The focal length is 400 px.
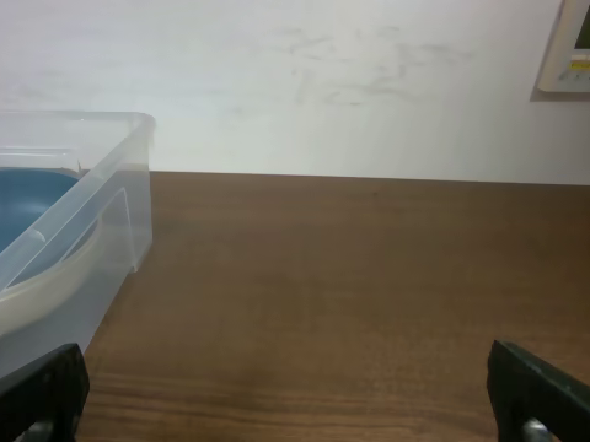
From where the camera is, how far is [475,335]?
0.344 meters

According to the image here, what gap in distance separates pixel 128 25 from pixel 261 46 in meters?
0.181

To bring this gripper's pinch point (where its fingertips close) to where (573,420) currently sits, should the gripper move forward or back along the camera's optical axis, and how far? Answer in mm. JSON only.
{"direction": "back", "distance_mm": 27}

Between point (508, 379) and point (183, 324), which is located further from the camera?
point (183, 324)

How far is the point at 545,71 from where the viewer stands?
55.3 centimetres

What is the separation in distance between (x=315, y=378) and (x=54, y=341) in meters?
0.186

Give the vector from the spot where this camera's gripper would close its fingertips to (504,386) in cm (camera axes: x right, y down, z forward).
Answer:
(4.9, 0.1, -0.7)

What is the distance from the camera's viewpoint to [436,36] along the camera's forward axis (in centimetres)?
53.7

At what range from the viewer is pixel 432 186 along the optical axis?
0.609m

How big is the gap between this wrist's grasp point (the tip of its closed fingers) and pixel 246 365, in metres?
0.225

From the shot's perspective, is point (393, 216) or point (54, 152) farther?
point (393, 216)

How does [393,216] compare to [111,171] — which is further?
[393,216]

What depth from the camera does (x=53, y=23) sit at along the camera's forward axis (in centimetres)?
52.0

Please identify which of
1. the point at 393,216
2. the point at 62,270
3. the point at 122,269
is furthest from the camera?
the point at 393,216

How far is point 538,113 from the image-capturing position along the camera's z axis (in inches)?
23.11

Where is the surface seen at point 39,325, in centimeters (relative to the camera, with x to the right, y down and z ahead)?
(-16.2, 6.7, 24.5)

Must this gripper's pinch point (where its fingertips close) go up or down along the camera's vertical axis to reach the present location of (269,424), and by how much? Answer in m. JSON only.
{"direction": "down", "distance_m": 0.100}

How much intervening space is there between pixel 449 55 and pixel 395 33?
8.2 centimetres

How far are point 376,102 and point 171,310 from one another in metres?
0.407

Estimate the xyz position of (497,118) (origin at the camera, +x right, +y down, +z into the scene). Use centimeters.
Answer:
(29.4, -15.0, 59.1)

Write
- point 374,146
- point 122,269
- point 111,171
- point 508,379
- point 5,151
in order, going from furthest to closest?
point 374,146 > point 5,151 > point 122,269 > point 111,171 > point 508,379

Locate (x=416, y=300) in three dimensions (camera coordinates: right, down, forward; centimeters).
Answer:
(11.3, 7.4, 38.0)

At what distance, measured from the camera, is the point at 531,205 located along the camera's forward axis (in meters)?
0.567

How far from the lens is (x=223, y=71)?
555mm

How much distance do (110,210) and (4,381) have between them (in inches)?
10.83

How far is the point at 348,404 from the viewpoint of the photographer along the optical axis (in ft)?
0.917

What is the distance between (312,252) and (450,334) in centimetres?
16.2
